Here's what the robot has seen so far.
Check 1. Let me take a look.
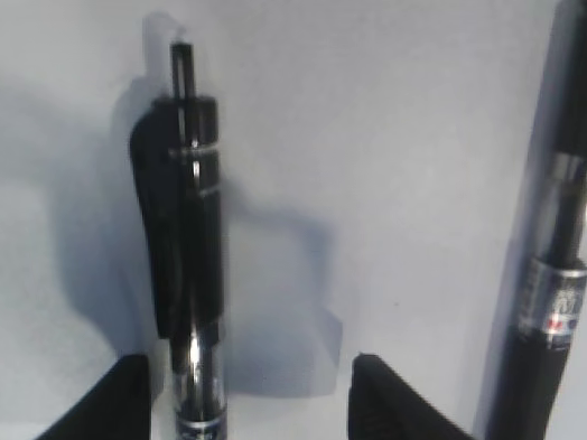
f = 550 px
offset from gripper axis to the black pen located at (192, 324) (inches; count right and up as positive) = (-0.5, 0.8)
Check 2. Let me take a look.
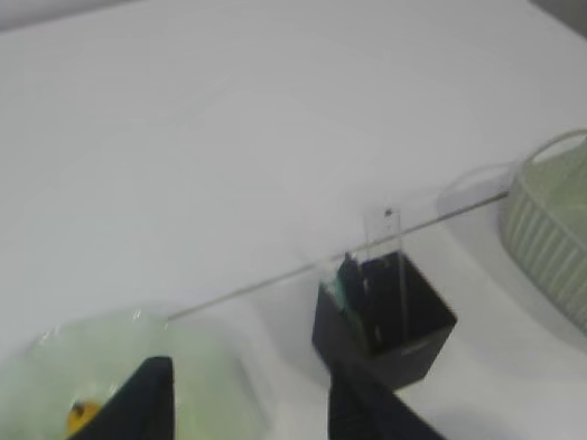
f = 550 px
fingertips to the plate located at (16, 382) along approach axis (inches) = 10.7
